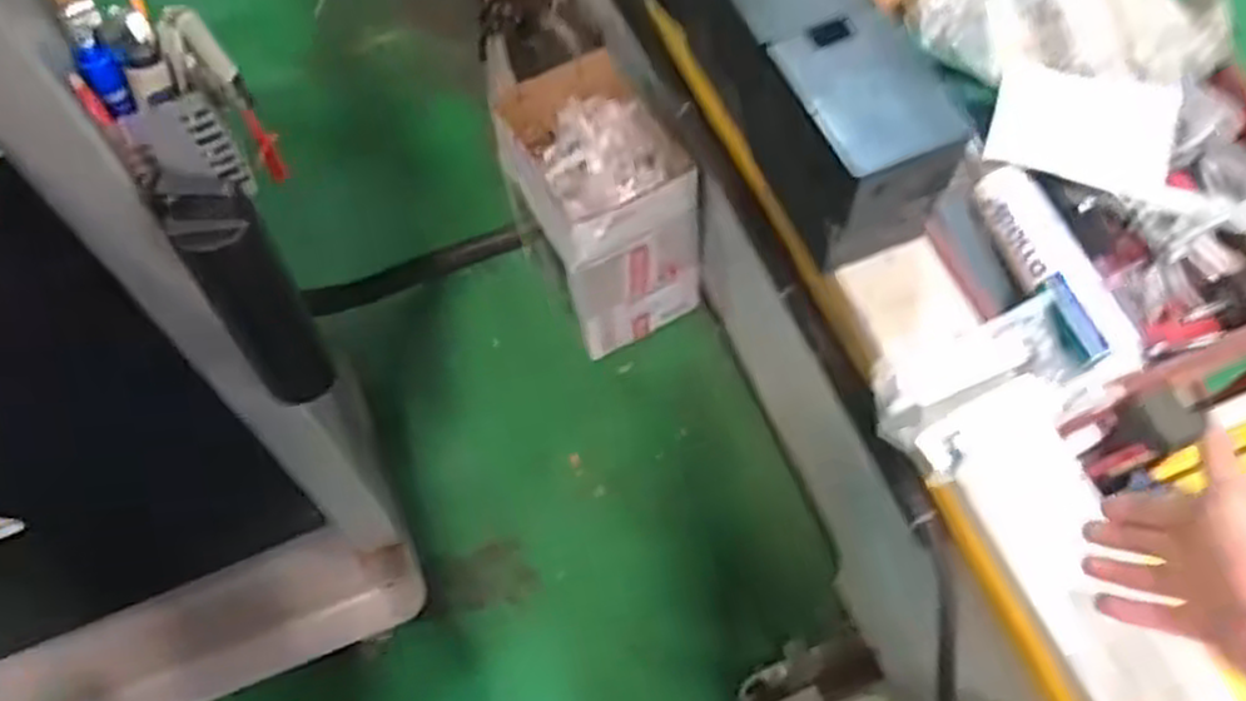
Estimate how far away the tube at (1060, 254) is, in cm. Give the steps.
Opposite edges: (987, 169), (1124, 374)
Real span: about 20.5 cm
Apparent span = sqrt((1124 - 987)^2 + (374 - 169)^2) = 247 px
Focal length: about 930 px
Distance = focal length * real span / apparent span = 930 * 20.5 / 247 = 77.2 cm
